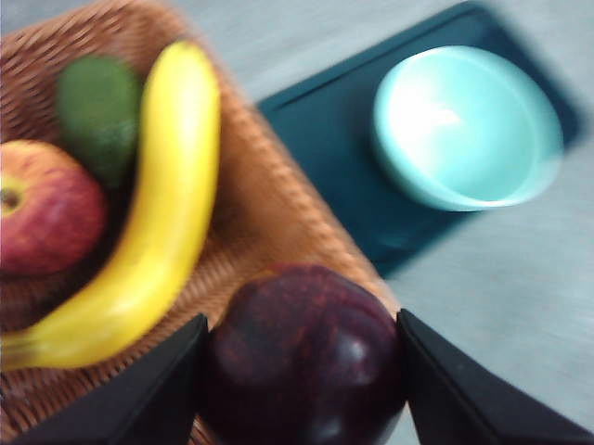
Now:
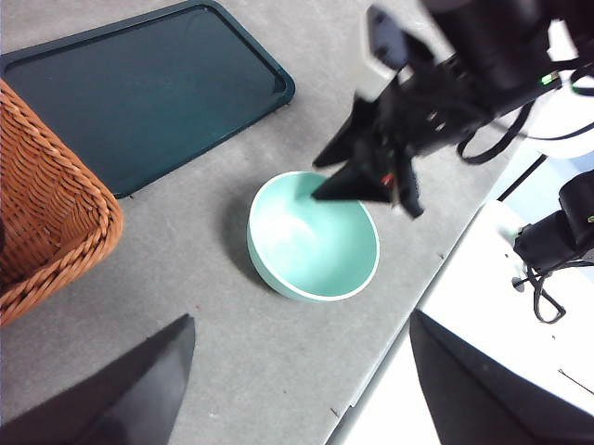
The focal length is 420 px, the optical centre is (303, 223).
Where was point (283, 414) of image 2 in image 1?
out of view
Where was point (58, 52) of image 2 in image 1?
[318, 91]
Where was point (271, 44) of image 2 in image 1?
[557, 58]
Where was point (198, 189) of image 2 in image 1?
[461, 272]
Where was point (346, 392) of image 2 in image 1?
out of view
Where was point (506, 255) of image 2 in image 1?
out of view
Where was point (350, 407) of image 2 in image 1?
out of view
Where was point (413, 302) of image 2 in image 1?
out of view
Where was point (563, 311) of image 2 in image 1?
out of view
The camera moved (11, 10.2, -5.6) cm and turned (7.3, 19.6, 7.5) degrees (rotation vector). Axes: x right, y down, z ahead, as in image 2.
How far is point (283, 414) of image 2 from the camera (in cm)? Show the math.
Match in image 1: out of view, so can't triangulate
Depth by eye: about 33.0 cm
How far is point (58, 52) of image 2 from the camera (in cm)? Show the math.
Match in image 1: (318, 91)
Lens distortion: small
Corrected for the turn = (318, 91) rotated by (-7.3, -19.6, -7.5) degrees = (158, 152)
Parallax in x = 158 - 58 = 100 px
Pixels from centre = 158 - 303 = -145 px
Depth = (focal length * move right - pixels from centre * move ahead) / parallax = (420 * 11 - (-145) * (-5.6)) / 100 = (4620 - 812) / 100 = 3808 / 100 = 38.1 cm
